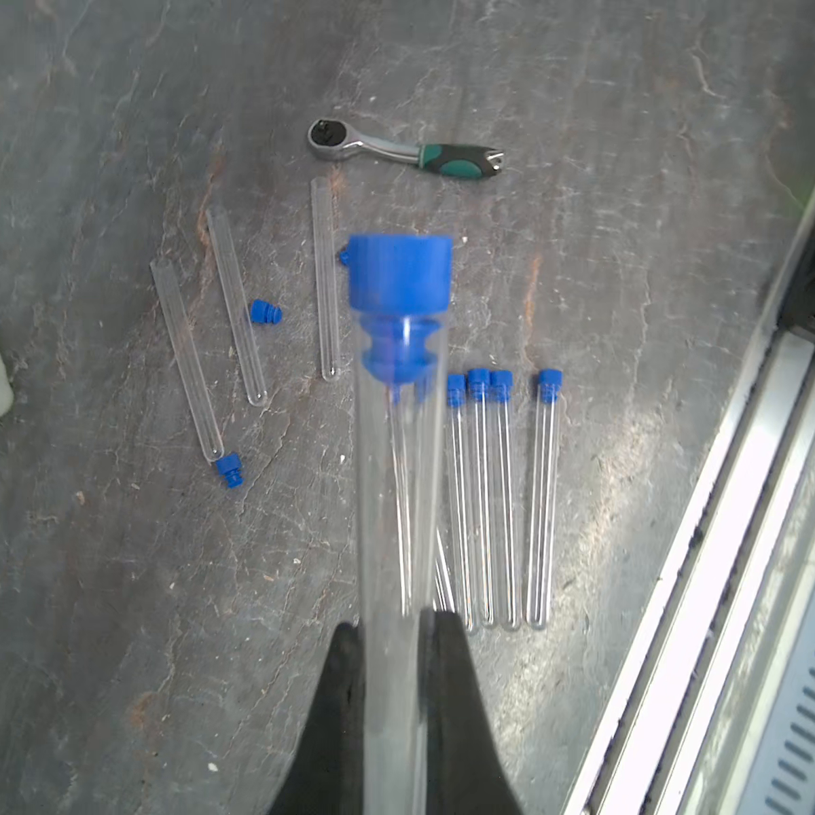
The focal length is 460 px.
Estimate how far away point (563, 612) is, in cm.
29.9
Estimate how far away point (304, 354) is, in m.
0.338
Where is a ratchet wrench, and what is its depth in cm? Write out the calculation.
Position in the image: (335, 140)
Edge pixels: (308, 135), (499, 170)
Apparent size = sqrt((499 - 308)^2 + (170 - 135)^2) = 194 px
Physical size ≈ 15.1 cm
Distance from the camera = focal length * physical size / apparent size = 460 * 15.1 / 194 = 35.8 cm
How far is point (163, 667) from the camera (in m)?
0.300
